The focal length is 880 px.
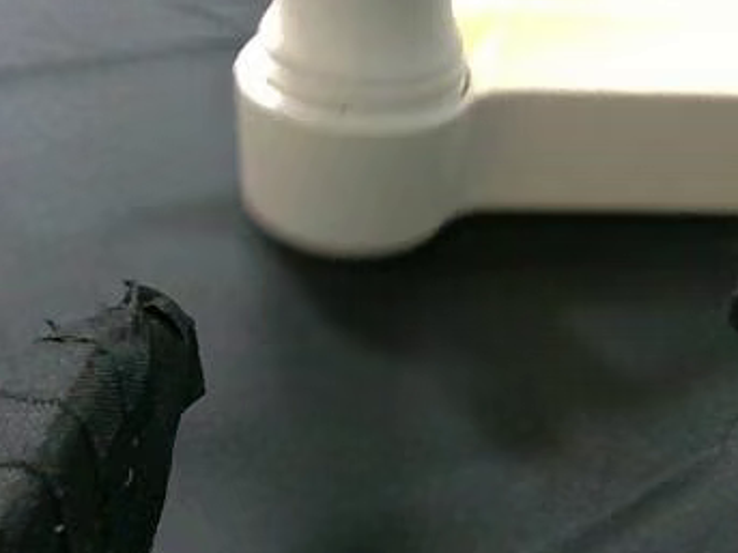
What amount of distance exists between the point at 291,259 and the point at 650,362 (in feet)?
0.251

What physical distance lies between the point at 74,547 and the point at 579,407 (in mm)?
110

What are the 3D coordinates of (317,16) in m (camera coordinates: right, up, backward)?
(-0.010, 0.049, -0.163)

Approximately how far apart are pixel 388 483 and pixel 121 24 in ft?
0.619

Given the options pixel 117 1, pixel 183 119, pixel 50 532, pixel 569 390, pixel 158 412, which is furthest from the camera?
pixel 117 1

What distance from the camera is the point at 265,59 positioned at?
0.176m

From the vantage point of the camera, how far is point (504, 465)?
15.1 cm

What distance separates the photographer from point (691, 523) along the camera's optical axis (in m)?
0.145

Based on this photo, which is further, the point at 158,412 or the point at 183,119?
the point at 183,119

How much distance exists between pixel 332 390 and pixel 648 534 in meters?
0.059

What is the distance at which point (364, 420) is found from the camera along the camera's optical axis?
0.154m

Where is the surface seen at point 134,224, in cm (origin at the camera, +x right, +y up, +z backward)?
(-5.0, 1.1, -18.9)

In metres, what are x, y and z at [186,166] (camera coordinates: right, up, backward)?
(-0.044, 0.026, -0.210)

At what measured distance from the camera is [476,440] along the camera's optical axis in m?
0.154

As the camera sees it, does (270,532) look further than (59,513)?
Yes

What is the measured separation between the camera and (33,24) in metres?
0.267

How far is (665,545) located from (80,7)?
238 millimetres

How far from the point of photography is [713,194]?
204mm

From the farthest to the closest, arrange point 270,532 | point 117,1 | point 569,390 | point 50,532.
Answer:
point 117,1
point 569,390
point 270,532
point 50,532

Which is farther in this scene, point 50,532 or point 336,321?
point 336,321

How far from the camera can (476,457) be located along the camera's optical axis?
0.151 metres

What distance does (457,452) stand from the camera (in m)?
0.152
